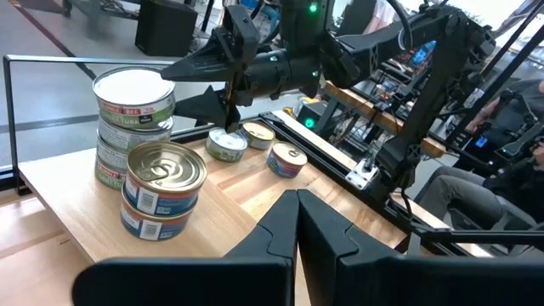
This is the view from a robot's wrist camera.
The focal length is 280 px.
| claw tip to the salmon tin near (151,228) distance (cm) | 25 |
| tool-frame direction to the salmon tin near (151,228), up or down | down |
